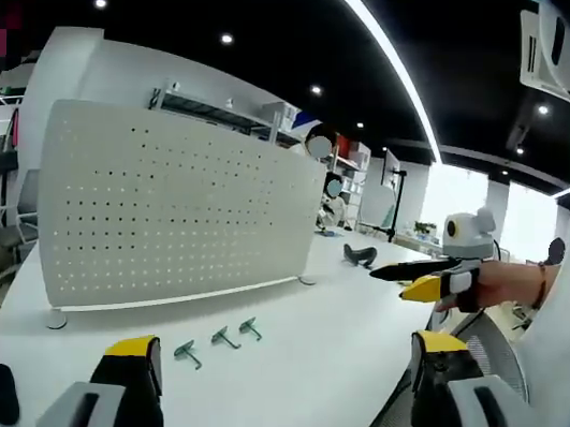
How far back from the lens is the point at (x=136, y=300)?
36 centimeters
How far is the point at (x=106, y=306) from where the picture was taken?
31 centimeters
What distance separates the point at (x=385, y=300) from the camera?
63 centimeters
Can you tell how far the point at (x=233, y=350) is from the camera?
32 centimeters
